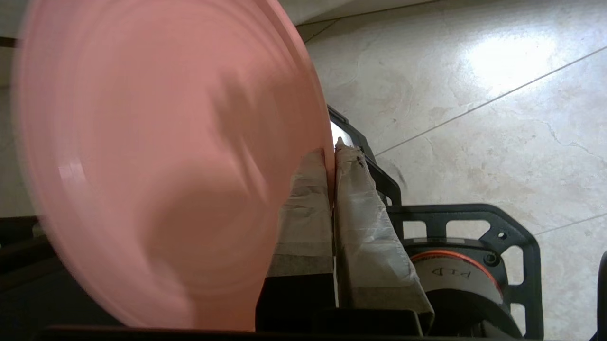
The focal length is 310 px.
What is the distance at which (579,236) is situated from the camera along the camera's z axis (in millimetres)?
669

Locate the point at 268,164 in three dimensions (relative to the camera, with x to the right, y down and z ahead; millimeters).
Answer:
(-20, -4, 167)

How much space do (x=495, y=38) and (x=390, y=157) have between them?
32.9 cm

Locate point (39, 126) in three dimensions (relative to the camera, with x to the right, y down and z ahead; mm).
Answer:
(-150, -25, 171)

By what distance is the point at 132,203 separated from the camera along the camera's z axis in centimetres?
18.9

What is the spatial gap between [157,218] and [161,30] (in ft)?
0.356

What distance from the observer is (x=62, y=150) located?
17.8 centimetres

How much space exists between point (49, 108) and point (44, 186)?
45mm

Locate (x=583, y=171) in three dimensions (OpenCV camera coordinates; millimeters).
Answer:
(585, 0, 636)

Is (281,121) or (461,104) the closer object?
(281,121)

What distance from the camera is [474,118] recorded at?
2.212ft

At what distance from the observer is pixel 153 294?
18.4cm

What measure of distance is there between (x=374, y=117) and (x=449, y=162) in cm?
20.3

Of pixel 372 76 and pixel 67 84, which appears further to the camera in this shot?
pixel 372 76

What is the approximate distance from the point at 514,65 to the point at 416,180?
0.315m

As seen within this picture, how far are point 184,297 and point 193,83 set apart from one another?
0.126 metres

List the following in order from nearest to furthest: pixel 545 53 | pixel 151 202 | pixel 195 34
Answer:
pixel 195 34 < pixel 151 202 < pixel 545 53

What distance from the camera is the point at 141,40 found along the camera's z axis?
16.1 cm

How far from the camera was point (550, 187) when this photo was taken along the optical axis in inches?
26.05

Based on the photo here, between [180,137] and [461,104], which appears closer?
[180,137]

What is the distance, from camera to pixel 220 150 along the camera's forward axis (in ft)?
0.579

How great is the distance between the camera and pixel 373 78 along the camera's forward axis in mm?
720

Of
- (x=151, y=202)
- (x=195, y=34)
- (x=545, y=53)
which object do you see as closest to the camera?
(x=195, y=34)
